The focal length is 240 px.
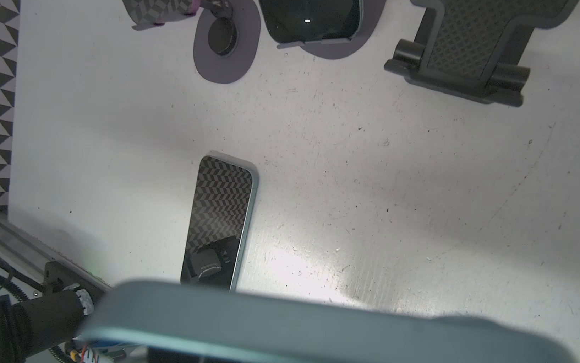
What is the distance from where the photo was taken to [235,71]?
25.5 centimetres

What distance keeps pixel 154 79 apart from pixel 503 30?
327 millimetres

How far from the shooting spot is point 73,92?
1.252 ft

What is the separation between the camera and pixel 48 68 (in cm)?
41.1

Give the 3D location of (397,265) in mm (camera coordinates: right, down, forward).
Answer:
(87, 63, 179)

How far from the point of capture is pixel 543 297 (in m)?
0.14

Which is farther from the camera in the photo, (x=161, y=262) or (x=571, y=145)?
(x=161, y=262)

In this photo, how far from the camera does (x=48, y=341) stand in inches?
11.75

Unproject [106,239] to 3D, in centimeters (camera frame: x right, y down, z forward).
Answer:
(-24.8, 7.6, 34.4)

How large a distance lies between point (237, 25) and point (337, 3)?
134mm

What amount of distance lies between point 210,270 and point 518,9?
28.8cm

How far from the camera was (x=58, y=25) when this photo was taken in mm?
400

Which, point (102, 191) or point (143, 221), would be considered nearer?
point (143, 221)

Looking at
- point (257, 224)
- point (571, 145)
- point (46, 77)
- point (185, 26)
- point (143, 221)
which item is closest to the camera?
point (571, 145)

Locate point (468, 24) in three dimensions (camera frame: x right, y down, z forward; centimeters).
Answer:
(8.5, -7.0, 11.2)

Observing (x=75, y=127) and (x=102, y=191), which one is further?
(x=75, y=127)

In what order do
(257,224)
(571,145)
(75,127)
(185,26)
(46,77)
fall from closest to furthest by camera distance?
(571,145), (257,224), (185,26), (75,127), (46,77)

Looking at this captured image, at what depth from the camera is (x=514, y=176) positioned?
149 mm

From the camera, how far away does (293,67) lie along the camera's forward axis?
22.7cm

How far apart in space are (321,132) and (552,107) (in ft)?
0.51

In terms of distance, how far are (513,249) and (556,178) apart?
1.97 inches

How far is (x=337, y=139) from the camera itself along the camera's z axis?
0.673 ft

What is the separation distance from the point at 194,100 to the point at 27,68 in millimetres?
359
